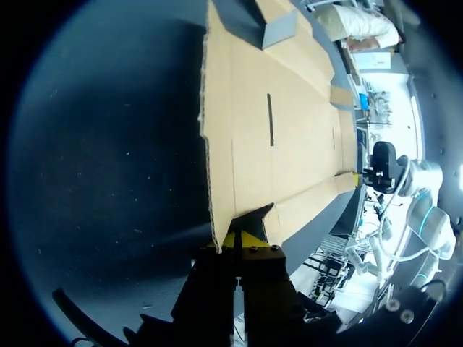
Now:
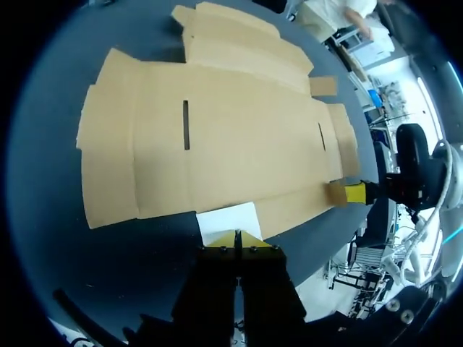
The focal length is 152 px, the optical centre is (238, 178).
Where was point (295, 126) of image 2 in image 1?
[323, 130]
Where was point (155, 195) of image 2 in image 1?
[248, 190]
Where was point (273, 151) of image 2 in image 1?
[313, 151]
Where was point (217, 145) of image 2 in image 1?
[288, 144]
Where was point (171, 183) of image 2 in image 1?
[260, 177]
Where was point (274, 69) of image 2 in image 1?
[313, 75]
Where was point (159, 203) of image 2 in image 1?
[251, 198]
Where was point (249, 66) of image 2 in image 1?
[302, 68]
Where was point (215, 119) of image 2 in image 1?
[287, 119]
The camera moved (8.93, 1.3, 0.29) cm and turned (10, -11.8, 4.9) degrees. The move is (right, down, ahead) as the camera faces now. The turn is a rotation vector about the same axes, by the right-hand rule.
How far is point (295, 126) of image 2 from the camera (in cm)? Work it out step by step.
Same point in image 1: (323, 130)
Lens distortion: too large to triangulate
Depth: about 17.4 cm
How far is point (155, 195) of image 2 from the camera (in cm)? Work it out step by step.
Same point in image 1: (248, 190)
Lens distortion: too large to triangulate
Depth: about 9.7 cm
